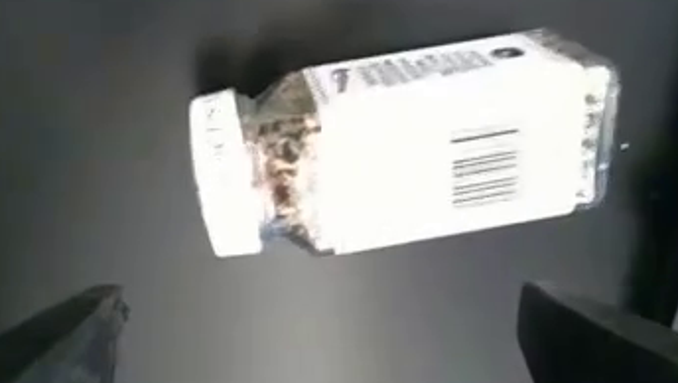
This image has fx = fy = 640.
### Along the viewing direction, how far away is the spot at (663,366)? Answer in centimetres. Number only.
8.0

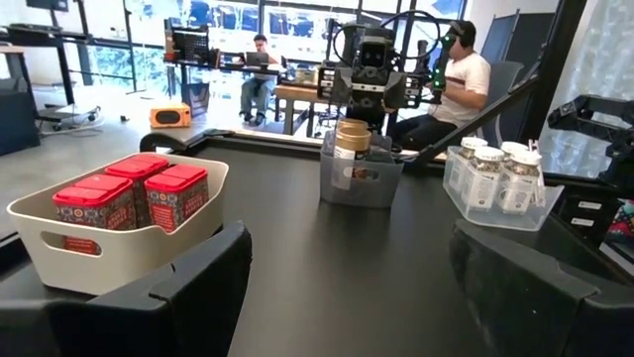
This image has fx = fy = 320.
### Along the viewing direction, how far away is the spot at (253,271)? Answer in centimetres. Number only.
35.7

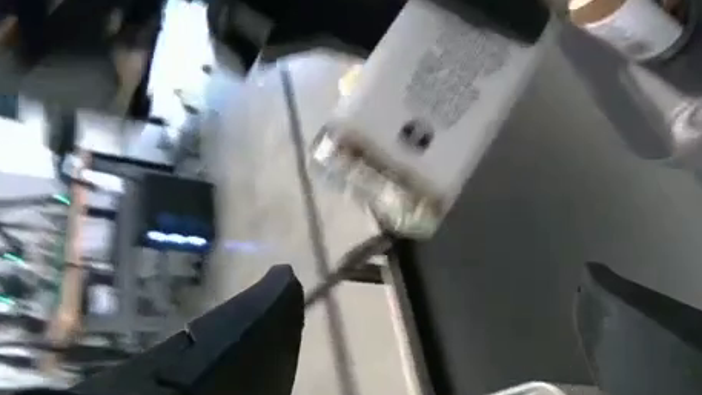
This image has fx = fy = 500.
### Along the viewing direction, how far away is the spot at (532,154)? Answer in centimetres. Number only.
44.7

